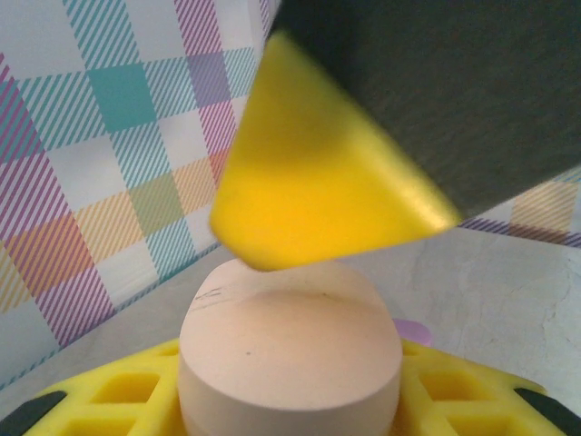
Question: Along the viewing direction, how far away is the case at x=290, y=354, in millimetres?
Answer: 60

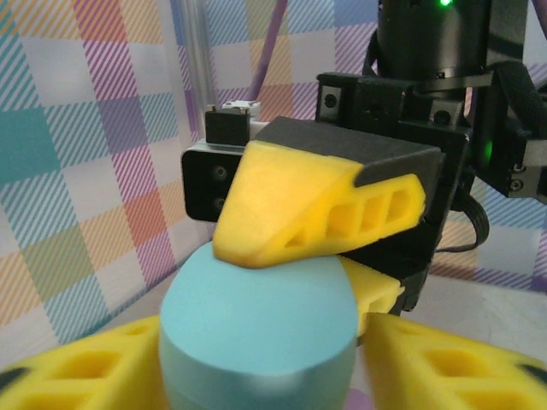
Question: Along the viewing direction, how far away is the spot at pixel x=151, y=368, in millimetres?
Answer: 72

